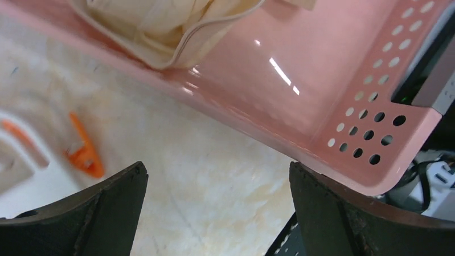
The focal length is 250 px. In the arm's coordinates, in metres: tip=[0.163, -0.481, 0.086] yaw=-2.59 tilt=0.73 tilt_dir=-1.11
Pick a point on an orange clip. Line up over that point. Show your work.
Orange clip: pixel (83, 159)
Where the gripper would land: (210, 146)
Gap right in the image ≈ -0.100 m
Gap up in the image ≈ -0.004 m
Image right, in the arm's axes = (cos(yaw), sin(yaw)) = (cos(-2.59), sin(-2.59)) = (-0.852, -0.524)
Image up, in the arm's axes = (-sin(yaw), cos(yaw)) = (0.524, -0.852)
Move = gap right × image right + gap up × image up = -0.100 × (-0.852, -0.524) + (-0.004) × (0.524, -0.852) = (0.083, 0.056) m
Target = tip + move = (0.163, -0.481) + (0.083, 0.056) = (0.246, -0.425) m
Length of the move = √(0.083² + 0.056²) = 0.100 m
Lined up to begin with (within 0.02 m)? 0.100 ≥ 0.02, so no
